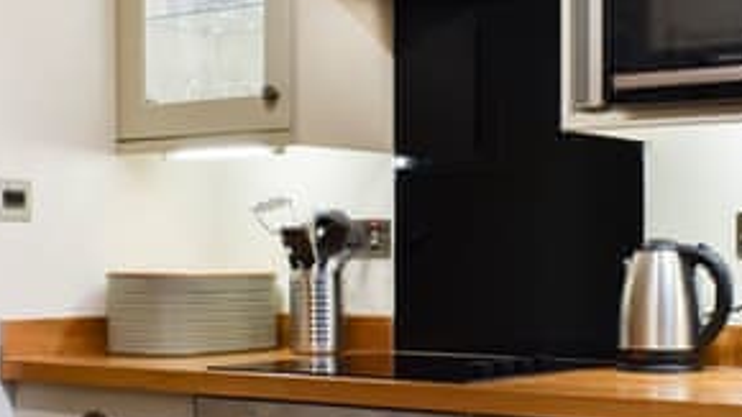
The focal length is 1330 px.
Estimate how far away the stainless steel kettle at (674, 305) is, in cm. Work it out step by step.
Opposite edges: (673, 240), (673, 368)
Physical size ≈ 23.2 cm
Apparent size = 368 - 240 = 128 px
Depth = focal length · physical size / apparent size = 1330 · 23.2 / 128 = 241.1 cm
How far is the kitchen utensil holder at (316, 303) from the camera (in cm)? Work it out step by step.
Opposite edges: (316, 265), (316, 356)
Physical size ≈ 19.9 cm
Apparent size = 356 - 265 = 91 px
Depth = focal length · physical size / apparent size = 1330 · 19.9 / 91 = 290.8 cm
